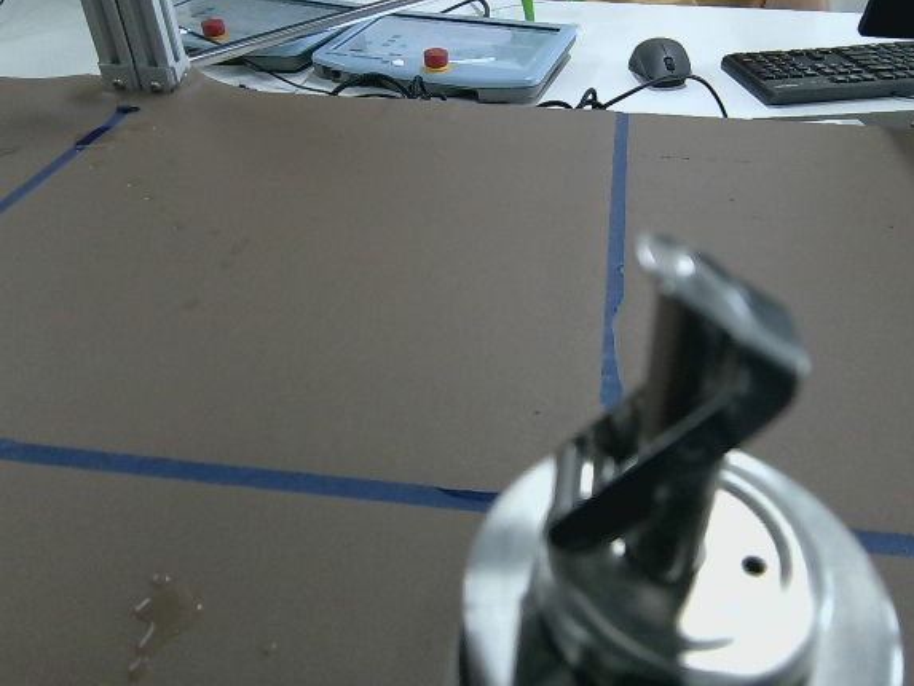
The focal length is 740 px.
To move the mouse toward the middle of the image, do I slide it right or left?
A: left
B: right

A

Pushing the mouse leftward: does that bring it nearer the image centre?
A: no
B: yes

B

